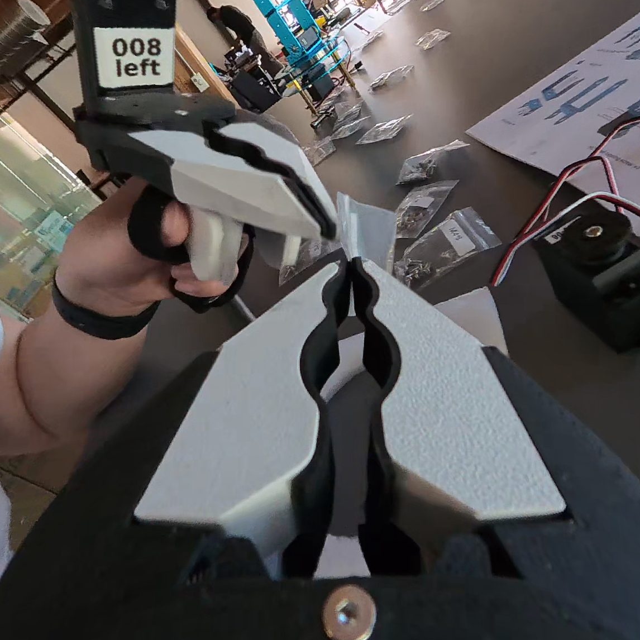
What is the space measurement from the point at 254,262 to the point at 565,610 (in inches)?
15.43

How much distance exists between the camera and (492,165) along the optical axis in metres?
0.295

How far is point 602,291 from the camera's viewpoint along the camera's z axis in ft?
0.454

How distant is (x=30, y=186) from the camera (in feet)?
12.025

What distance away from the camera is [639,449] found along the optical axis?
0.134 meters

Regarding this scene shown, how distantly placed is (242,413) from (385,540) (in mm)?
108

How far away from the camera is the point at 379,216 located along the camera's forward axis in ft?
0.512

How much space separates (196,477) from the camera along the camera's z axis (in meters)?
0.072

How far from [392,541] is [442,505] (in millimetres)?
107

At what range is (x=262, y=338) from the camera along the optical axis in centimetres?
10.0

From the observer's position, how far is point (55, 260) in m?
3.485

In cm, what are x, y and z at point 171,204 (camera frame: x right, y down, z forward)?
(-6.3, -5.0, 19.8)

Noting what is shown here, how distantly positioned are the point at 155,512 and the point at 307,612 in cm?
2.8

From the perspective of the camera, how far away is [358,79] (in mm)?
690

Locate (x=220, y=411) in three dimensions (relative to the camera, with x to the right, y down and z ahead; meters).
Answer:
(-0.017, 0.016, 0.084)

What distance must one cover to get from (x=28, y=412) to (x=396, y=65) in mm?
603

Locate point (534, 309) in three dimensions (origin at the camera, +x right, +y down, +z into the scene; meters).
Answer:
(0.097, -0.005, 0.194)
